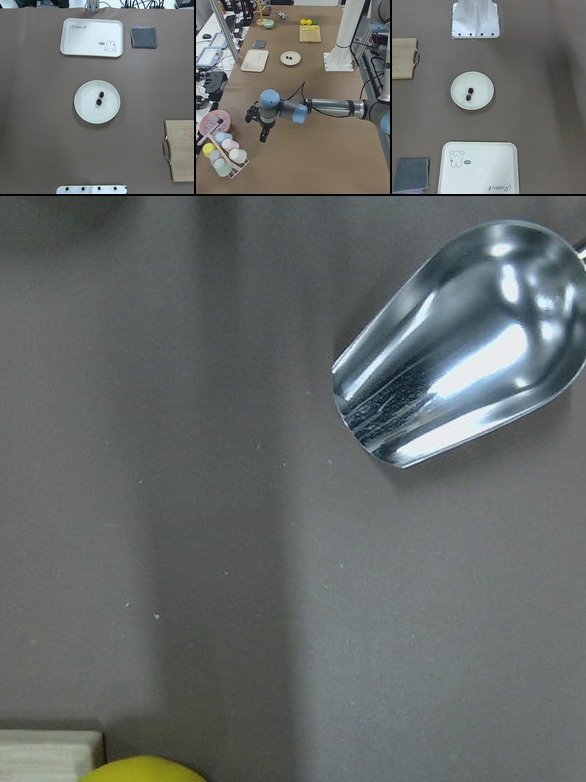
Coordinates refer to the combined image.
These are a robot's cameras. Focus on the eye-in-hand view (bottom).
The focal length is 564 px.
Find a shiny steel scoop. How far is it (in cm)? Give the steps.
Location: (470, 344)
Opposite edges: (458, 235), (576, 375)
Size in the image = √((576 − 458)² + (375 − 235)²) = 183 px
Actual size ≈ 9.8 cm
Depth = focal length × actual size ÷ size in the image = 564 × 9.8 ÷ 183 = 30.2 cm
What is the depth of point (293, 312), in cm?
33.4
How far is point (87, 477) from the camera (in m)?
0.344
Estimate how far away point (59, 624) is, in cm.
35.2
